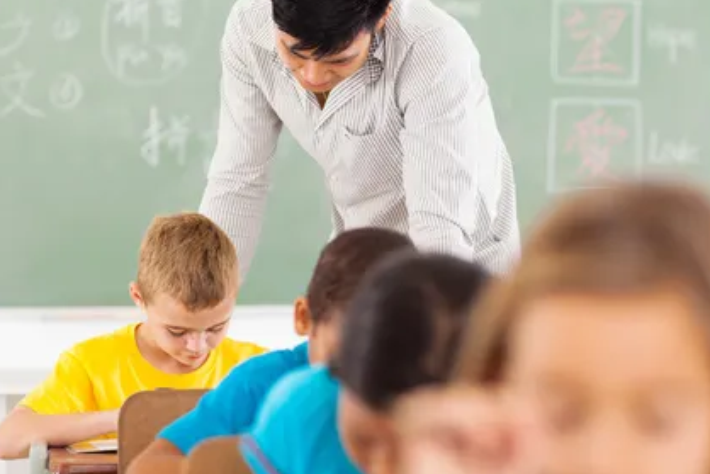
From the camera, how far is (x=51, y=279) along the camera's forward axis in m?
4.14

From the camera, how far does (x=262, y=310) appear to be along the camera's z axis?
4250 millimetres

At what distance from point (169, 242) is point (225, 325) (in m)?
0.22

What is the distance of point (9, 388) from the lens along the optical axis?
13.4ft

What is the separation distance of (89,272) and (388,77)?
5.18 ft

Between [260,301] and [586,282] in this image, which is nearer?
[586,282]

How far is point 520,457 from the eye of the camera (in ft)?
2.29

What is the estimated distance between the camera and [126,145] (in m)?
4.20

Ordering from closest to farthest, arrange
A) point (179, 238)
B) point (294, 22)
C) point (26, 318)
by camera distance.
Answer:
point (294, 22)
point (179, 238)
point (26, 318)

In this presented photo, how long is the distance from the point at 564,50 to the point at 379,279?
3241mm

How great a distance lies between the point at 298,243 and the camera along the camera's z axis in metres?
4.31

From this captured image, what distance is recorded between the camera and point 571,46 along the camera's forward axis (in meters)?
4.46

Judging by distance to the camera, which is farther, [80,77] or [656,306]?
[80,77]

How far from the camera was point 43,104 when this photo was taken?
4.14 m

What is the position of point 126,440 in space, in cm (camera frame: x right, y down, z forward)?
(-42, 37, 268)

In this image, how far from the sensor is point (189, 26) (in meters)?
4.24

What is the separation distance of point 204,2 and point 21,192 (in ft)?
2.48

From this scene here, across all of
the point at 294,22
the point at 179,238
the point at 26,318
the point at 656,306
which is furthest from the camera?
the point at 26,318

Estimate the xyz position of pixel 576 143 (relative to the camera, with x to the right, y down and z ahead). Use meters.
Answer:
(0.67, -0.28, 4.46)

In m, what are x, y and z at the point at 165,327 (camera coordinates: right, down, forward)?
(-0.40, 0.19, 3.10)

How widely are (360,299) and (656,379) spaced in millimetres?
544

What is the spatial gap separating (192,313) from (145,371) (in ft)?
0.99

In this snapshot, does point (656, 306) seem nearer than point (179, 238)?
Yes
